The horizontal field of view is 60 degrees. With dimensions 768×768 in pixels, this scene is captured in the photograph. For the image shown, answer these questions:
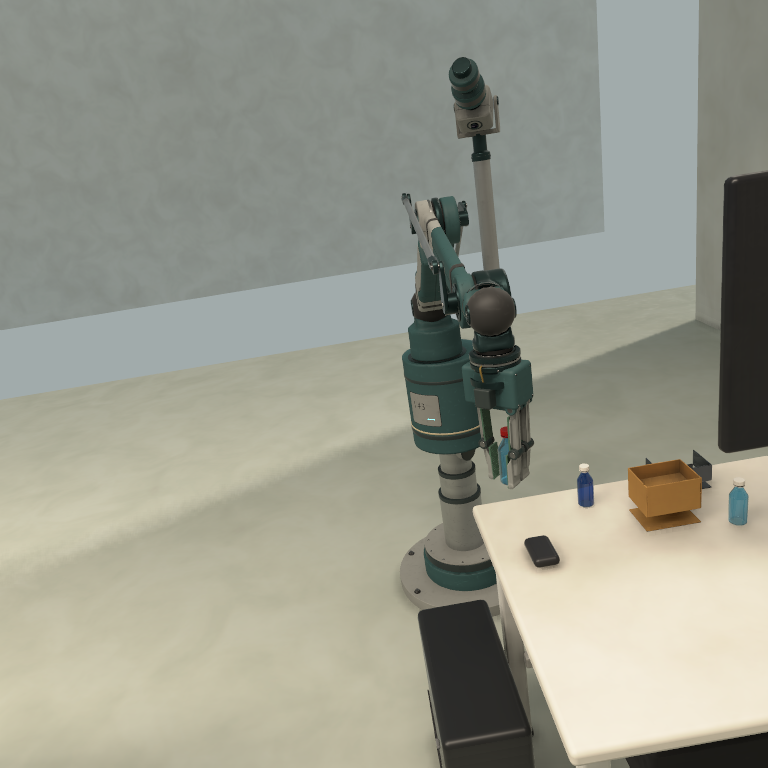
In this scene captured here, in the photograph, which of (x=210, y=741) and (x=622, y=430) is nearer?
(x=210, y=741)

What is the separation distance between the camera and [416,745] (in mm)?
1964

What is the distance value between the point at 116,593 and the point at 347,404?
2117 millimetres

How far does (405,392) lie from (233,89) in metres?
5.908

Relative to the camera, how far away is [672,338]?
16.206ft

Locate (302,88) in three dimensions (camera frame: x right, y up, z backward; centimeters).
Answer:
(-106.7, 386.9, -868.8)

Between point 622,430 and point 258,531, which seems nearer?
point 258,531

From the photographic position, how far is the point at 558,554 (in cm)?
151.5

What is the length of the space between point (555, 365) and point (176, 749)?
3527 millimetres

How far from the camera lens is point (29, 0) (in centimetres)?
813.2

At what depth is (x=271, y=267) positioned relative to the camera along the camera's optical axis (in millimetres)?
9422

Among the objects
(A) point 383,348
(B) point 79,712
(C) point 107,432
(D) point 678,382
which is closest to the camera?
(B) point 79,712

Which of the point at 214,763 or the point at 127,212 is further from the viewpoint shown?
the point at 127,212

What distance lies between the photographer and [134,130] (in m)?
8.701

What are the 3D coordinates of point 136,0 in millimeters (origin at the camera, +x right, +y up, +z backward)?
(-3065, 4749, -8218)

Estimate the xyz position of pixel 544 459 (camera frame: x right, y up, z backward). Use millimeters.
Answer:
(844, -397, -3488)

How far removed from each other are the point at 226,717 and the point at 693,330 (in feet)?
14.169

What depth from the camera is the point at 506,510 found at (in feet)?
5.642

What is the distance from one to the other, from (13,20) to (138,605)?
841.0 cm

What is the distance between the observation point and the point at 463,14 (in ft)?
28.035

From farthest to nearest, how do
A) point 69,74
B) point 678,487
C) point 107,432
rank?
point 69,74
point 107,432
point 678,487

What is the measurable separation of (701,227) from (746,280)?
4454mm

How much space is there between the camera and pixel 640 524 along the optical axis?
5.170 ft
